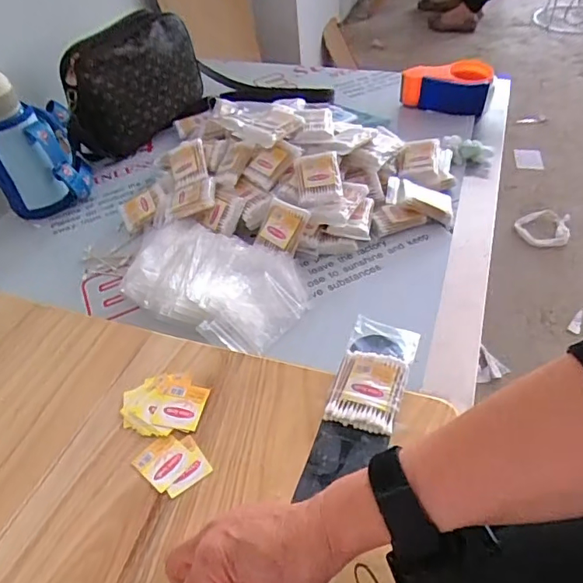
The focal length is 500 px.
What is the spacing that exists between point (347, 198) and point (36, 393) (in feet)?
1.408

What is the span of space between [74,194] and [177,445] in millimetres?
494

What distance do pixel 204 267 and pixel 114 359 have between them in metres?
0.164

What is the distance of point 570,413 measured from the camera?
10.01 inches

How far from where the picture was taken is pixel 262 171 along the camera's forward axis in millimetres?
703

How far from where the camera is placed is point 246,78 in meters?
1.099

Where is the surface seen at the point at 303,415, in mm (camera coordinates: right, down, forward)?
(11, 111, 449)

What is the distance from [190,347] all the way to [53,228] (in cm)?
39.1

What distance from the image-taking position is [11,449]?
449mm

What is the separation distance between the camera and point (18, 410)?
0.475 metres

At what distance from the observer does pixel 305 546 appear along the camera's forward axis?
299 mm

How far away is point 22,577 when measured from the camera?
1.238 feet

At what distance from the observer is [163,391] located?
1.554 feet

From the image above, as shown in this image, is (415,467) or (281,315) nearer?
(415,467)

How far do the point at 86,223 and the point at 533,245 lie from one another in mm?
1114

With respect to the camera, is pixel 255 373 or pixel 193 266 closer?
pixel 255 373

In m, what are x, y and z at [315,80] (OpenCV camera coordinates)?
(0.053, -0.458, 1.086)

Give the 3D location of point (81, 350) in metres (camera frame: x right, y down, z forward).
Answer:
(-0.219, 0.062, 0.522)

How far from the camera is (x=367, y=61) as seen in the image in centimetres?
264.4

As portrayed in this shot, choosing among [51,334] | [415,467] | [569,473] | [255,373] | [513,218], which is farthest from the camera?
[513,218]

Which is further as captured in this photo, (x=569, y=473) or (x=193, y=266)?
(x=193, y=266)

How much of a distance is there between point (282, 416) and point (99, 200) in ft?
1.740

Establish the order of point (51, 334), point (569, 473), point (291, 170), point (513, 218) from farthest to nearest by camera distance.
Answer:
point (513, 218) → point (291, 170) → point (51, 334) → point (569, 473)
